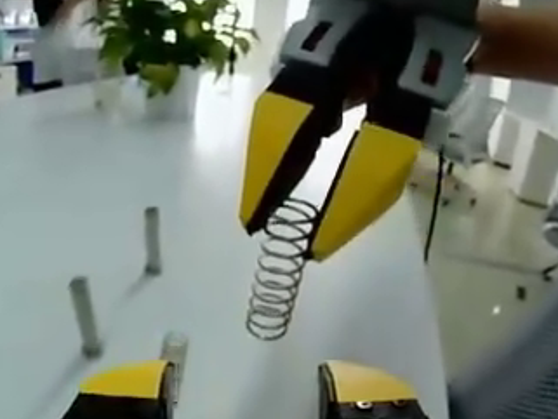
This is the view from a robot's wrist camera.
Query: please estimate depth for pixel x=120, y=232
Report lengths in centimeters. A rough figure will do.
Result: 34
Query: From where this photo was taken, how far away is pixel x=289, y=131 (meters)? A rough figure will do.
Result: 0.12
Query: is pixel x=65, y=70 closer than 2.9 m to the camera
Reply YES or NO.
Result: YES
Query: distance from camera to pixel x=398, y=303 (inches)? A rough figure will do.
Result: 12
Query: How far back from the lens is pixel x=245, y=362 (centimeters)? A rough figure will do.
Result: 22
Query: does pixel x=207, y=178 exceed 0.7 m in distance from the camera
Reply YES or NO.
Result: NO
